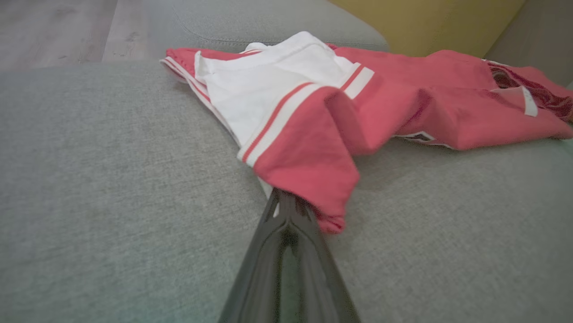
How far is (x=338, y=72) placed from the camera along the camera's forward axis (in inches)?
6.96

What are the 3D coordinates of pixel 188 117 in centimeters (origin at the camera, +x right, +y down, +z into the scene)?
(-6.4, -3.5, 14.2)

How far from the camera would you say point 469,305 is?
0.093m

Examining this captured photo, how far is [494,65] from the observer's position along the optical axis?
0.335 m

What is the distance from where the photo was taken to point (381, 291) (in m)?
0.090

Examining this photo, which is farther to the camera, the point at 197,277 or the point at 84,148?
the point at 84,148

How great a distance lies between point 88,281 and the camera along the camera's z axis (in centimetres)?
7.4

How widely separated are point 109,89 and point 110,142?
6.9 centimetres

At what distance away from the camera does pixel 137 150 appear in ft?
0.382

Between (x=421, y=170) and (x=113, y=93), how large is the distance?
0.728 ft

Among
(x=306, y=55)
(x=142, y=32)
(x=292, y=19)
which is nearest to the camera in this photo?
(x=306, y=55)

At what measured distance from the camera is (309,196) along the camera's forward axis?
9.0 centimetres

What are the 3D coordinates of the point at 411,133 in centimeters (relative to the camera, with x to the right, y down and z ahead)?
(8.3, -2.5, 14.3)

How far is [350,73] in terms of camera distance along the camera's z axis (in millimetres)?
173

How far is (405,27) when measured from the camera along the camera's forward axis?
0.591 metres

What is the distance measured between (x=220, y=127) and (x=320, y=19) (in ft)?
1.649

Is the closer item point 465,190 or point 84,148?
point 84,148

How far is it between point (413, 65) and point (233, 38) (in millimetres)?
300

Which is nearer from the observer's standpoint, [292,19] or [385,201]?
[385,201]

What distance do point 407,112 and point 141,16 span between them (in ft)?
5.710

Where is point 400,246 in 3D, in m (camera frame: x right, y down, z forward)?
(0.056, 0.037, 0.105)

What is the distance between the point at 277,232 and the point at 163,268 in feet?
0.154

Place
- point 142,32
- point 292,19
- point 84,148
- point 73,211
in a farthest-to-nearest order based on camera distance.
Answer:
1. point 142,32
2. point 292,19
3. point 84,148
4. point 73,211
